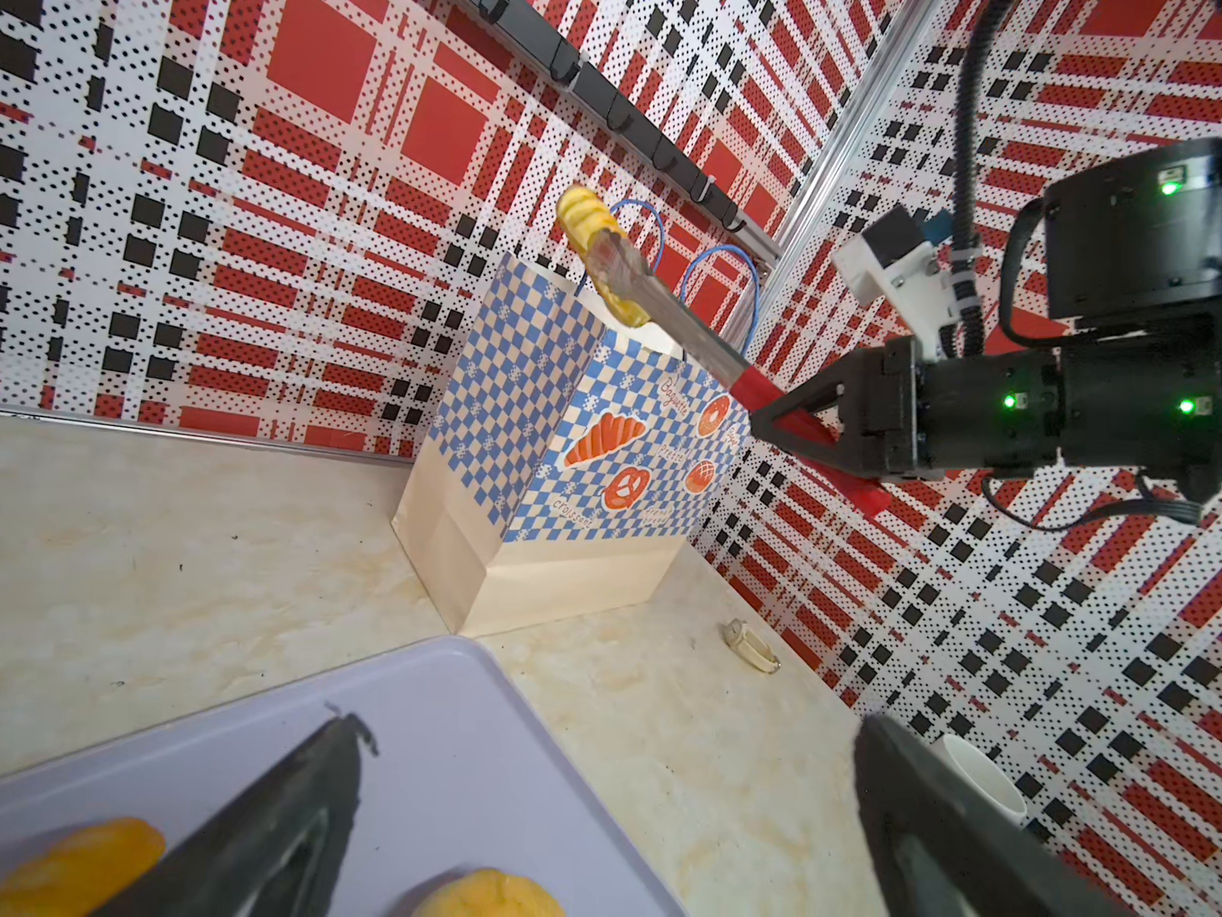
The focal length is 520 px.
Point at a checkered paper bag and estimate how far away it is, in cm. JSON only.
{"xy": [579, 450], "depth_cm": 39.5}
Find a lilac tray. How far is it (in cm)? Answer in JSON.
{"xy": [477, 794], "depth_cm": 33.0}
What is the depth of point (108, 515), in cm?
37.1
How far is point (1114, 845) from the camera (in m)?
0.545
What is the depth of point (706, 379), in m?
0.446
